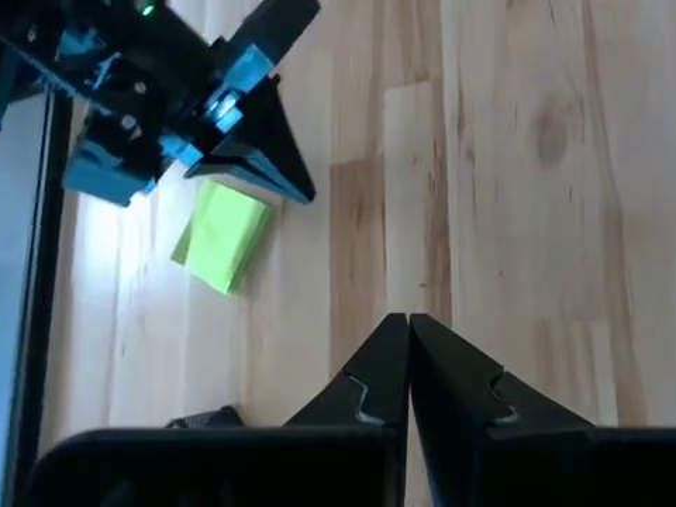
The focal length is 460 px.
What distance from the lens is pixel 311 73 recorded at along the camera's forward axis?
36.3 cm

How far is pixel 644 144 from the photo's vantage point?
0.241 metres

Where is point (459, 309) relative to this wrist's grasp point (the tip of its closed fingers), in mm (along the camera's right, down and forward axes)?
(57, 15, 170)

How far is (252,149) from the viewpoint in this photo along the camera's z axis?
264 millimetres

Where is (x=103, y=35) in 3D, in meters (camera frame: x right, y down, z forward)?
(-0.103, -0.096, 0.209)

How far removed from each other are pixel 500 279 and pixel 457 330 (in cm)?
4.1

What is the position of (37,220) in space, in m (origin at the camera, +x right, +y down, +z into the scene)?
(-0.313, -0.035, 0.499)

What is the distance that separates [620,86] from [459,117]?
0.312 feet

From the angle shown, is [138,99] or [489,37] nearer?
[138,99]

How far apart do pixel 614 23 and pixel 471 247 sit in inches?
6.22

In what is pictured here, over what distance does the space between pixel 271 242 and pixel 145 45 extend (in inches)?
6.64

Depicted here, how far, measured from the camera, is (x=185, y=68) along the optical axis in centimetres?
22.3

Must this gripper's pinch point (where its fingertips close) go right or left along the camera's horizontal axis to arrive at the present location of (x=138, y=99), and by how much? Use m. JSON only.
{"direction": "left", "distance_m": 0.112}

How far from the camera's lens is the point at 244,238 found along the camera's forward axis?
0.364m

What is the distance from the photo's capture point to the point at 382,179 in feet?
1.043

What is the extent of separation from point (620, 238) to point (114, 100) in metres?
0.267

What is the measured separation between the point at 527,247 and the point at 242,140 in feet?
0.576

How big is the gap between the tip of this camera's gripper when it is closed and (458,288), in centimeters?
18.1

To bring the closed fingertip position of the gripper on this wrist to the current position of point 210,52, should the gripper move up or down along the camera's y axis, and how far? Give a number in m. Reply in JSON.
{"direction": "up", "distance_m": 0.119}

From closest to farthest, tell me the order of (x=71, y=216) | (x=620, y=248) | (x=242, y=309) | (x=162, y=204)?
1. (x=620, y=248)
2. (x=242, y=309)
3. (x=162, y=204)
4. (x=71, y=216)

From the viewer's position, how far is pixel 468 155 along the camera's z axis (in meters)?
0.291

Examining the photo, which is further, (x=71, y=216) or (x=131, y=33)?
(x=71, y=216)

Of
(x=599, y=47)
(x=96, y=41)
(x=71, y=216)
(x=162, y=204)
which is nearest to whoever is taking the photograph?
(x=96, y=41)

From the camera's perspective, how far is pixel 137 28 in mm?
216

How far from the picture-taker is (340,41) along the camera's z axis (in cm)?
35.5

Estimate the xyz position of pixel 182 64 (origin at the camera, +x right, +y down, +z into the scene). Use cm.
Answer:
(-7.3, -9.0, 22.3)

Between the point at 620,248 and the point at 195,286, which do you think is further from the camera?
the point at 195,286
